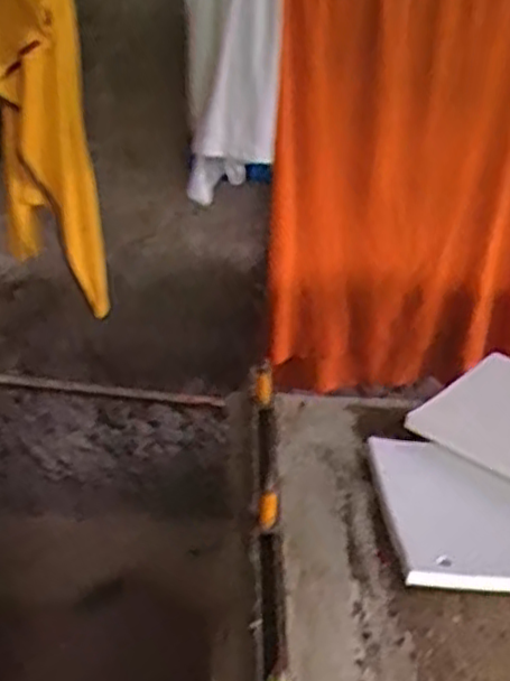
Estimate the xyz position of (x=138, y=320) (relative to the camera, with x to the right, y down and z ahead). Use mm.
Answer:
(-250, -41, 1640)

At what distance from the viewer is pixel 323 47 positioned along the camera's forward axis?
4.392ft

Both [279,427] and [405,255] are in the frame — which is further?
[405,255]

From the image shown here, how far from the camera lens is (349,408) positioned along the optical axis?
0.859m

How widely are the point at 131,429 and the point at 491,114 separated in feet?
3.317

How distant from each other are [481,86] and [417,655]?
1078 millimetres

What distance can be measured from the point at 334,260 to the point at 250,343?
34.2 centimetres

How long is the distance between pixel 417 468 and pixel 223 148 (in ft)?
2.609

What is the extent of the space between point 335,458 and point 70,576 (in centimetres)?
133.6

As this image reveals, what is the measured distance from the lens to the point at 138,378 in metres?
1.733

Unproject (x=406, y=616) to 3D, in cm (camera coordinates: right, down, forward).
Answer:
(11.8, 21.5, 59.0)

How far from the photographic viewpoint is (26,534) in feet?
6.075

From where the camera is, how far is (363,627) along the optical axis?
57.6 cm

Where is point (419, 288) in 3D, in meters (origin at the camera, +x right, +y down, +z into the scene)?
(0.317, -0.099, 1.498)

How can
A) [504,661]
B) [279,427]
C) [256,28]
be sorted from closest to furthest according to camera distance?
1. [504,661]
2. [279,427]
3. [256,28]

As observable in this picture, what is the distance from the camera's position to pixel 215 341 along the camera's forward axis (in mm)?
1709

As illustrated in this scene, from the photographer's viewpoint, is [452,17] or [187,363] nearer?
[452,17]

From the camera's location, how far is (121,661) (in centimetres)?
139.1

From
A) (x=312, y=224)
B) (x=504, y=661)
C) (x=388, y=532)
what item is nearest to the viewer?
(x=504, y=661)

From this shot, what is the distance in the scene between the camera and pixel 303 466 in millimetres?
751

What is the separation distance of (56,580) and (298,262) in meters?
1.038

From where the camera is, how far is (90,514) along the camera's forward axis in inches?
73.11

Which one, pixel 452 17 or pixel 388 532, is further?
pixel 452 17
